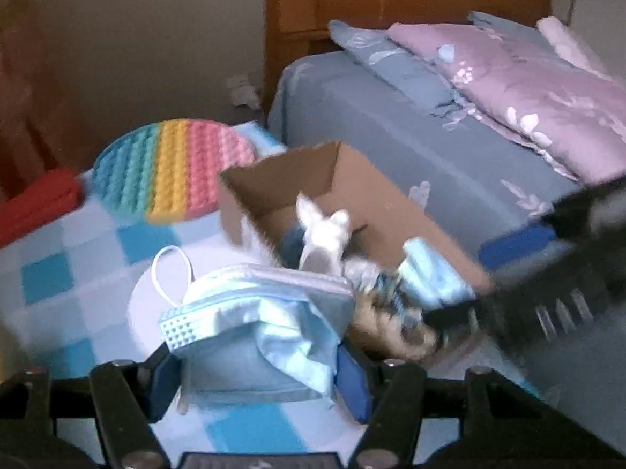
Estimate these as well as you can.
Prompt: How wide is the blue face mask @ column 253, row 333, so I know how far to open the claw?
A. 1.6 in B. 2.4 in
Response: B

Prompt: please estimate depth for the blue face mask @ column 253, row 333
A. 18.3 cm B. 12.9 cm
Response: B

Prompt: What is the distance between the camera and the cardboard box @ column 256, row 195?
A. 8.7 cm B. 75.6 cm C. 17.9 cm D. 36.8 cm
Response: D

